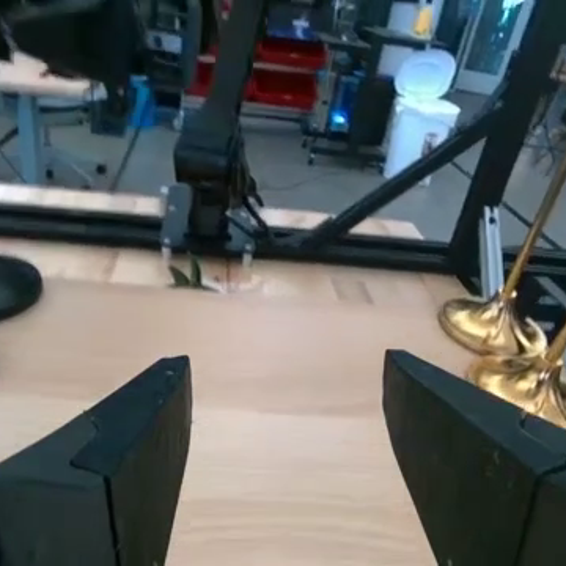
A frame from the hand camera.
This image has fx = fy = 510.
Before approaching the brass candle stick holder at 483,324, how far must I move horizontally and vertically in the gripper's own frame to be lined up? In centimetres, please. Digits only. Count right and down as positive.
+13.9, +7.6

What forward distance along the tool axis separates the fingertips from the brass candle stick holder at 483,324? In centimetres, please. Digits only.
19.6

